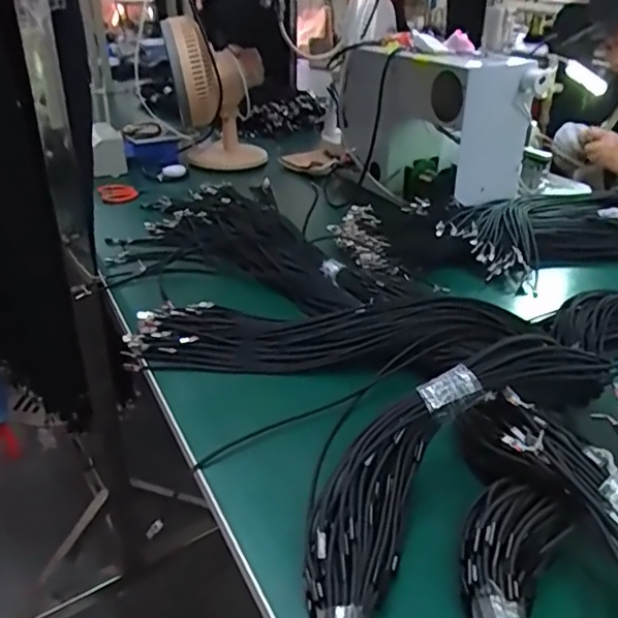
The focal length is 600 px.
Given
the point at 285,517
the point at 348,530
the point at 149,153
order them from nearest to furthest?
the point at 348,530
the point at 285,517
the point at 149,153

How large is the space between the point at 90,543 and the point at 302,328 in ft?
2.408

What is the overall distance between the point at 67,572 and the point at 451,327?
0.952m

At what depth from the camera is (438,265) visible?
38.24 inches

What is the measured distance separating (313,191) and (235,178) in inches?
7.96

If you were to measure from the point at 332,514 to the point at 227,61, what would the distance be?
1.115 meters

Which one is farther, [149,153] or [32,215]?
[149,153]

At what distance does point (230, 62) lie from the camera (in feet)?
4.329

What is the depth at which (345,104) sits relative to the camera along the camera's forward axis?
128.6 cm

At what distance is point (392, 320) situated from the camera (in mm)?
715

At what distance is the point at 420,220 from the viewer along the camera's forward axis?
3.452 ft

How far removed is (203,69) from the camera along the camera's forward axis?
1307mm

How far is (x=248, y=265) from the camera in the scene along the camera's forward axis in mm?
941

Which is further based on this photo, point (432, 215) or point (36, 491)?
point (36, 491)

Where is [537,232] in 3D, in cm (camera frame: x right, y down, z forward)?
(38.4, -12.9, 101.0)

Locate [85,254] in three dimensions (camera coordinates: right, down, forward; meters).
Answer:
(-0.378, -0.092, 1.015)

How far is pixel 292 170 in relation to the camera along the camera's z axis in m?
1.435

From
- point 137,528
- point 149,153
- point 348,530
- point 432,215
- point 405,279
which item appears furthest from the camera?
point 149,153

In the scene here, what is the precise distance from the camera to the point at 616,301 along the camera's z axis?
2.675 feet

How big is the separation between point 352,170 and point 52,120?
0.625m

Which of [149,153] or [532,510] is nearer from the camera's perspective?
[532,510]

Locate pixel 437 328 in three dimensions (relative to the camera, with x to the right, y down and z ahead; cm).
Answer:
(14.9, 2.2, 69.6)

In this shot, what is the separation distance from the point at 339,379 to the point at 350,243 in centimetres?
36.8
